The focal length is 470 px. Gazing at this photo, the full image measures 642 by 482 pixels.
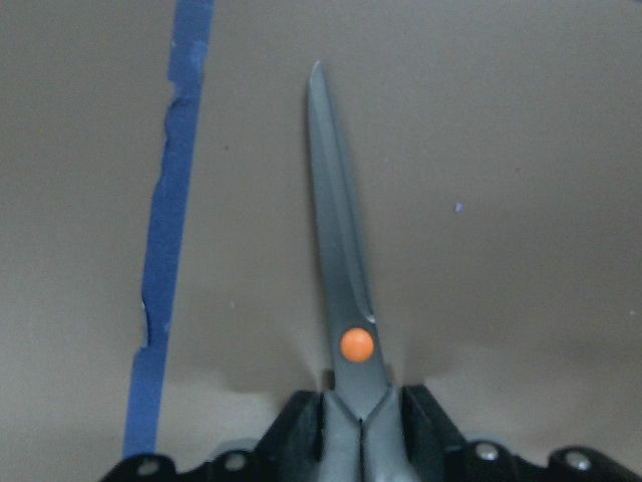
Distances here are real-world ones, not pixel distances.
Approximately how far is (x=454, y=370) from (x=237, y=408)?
0.233 ft

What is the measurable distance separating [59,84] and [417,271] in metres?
0.117

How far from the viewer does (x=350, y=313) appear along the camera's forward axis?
0.457ft

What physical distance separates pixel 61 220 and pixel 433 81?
11.6 centimetres

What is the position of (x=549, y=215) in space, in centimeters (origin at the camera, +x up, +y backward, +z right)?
(0.9, -14.4, 7.0)

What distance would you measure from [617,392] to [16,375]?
0.194 m

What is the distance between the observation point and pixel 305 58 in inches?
5.21

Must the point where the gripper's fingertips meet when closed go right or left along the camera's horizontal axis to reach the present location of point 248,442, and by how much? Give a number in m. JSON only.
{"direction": "left", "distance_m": 0.036}

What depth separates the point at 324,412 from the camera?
0.465 feet

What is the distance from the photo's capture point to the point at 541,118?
0.139 metres

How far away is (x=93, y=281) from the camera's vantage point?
139 mm

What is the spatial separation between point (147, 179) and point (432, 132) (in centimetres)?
8.5

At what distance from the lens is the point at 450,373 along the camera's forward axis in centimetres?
15.1

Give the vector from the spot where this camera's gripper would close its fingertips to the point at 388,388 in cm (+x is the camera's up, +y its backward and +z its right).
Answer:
(1.3, 1.7, 0.8)

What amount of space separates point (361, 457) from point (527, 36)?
0.434 feet

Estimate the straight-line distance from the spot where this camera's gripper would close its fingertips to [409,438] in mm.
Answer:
22

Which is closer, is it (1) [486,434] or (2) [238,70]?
(2) [238,70]

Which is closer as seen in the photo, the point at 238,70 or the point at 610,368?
the point at 238,70

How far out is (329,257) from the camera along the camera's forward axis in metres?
0.138

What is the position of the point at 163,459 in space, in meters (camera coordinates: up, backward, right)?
(-0.051, -0.109, -0.038)

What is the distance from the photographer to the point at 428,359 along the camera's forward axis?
149 mm

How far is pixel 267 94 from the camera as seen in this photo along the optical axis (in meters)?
0.133

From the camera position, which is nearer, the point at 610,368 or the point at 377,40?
the point at 377,40

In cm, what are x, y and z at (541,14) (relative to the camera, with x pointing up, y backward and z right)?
(6.6, -13.4, 6.3)
